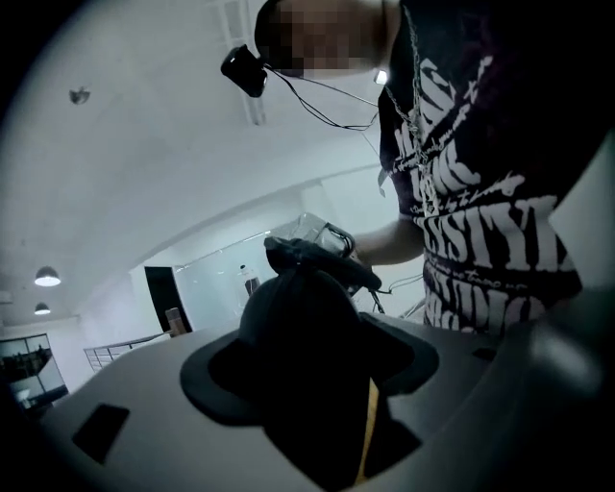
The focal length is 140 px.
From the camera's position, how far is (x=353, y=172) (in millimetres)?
1837

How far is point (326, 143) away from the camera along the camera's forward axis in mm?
1833

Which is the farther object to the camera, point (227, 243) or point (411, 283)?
point (227, 243)

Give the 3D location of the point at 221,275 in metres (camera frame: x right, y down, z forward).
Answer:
(-2.276, 0.794, 3.361)

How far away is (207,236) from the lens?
3.348 metres

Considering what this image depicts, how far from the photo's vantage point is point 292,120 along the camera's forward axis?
1.859 m

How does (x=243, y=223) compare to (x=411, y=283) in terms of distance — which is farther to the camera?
(x=243, y=223)

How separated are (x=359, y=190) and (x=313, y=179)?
0.631 metres

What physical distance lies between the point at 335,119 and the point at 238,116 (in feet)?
5.028

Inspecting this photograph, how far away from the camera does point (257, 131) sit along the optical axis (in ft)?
5.852

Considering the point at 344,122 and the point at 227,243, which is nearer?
the point at 344,122

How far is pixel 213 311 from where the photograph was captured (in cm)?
317.7

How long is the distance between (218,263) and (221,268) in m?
0.153

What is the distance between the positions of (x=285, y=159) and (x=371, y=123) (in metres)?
1.731

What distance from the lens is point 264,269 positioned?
11.511 ft

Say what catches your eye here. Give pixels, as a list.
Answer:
- case (298, 327)

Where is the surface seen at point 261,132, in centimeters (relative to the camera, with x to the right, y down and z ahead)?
(-71.6, -167.7, 178.7)

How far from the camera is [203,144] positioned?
168.8 centimetres
